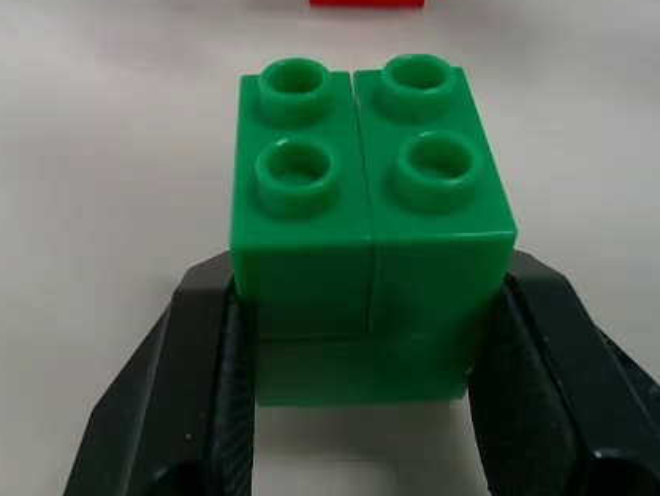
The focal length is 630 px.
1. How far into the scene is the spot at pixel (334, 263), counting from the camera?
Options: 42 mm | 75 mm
75 mm
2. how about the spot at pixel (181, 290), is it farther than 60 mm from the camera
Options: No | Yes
Yes
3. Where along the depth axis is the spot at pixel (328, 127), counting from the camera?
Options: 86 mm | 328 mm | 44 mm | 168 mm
86 mm
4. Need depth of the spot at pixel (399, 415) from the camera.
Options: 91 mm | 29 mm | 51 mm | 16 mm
91 mm
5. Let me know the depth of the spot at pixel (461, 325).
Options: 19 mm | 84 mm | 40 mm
84 mm
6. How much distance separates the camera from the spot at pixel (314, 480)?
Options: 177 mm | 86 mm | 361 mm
86 mm
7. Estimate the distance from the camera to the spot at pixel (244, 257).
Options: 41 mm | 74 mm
74 mm
